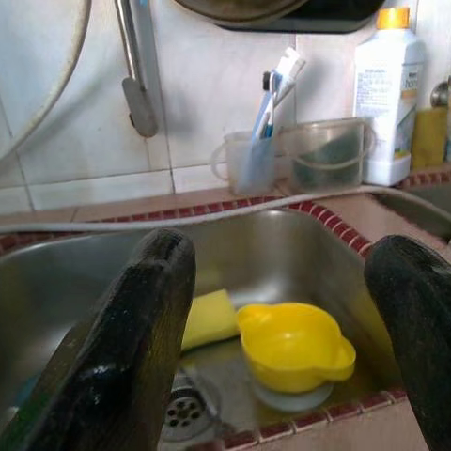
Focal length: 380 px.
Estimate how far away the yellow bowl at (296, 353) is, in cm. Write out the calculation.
True span ≈ 10.3 cm
Edges: (293, 303), (299, 393)
Apparent span = √((299 − 293)² + (393 − 303)²) = 90 px
Depth = focal length × true span ÷ apparent span = 380 × 10.3 ÷ 90 = 43.5 cm
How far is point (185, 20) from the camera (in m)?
0.472
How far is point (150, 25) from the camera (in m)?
0.463
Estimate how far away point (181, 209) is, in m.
0.495
